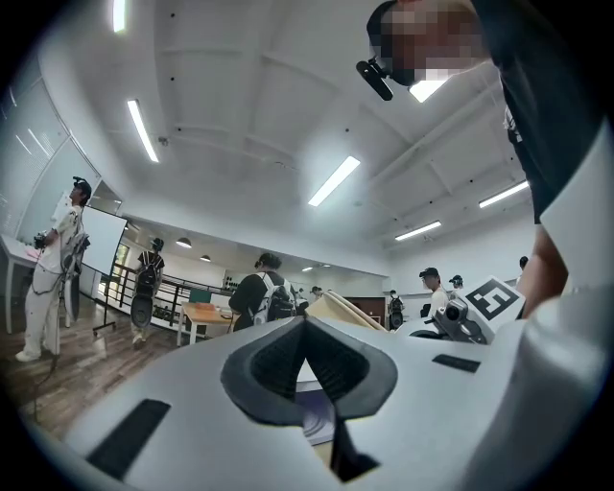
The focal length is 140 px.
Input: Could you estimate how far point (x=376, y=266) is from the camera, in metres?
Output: It's about 4.84 m away.
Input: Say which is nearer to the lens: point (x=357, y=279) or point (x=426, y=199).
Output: Point (x=426, y=199).
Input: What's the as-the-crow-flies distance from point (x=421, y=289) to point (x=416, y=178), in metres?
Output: Estimated: 3.52 m.
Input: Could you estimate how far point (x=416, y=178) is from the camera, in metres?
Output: It's roughly 2.48 m from the lens.
